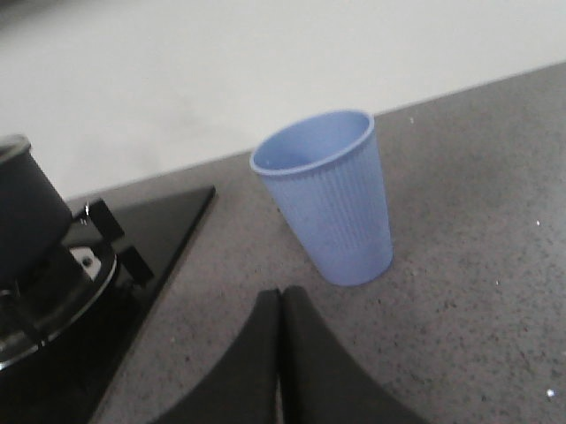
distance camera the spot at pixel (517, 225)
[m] 0.298 meters
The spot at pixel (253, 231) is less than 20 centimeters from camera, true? no
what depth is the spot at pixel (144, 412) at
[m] 0.279 meters
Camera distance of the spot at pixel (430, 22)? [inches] 19.6 inches
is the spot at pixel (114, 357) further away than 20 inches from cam no
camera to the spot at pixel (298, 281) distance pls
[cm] 33.1 centimeters
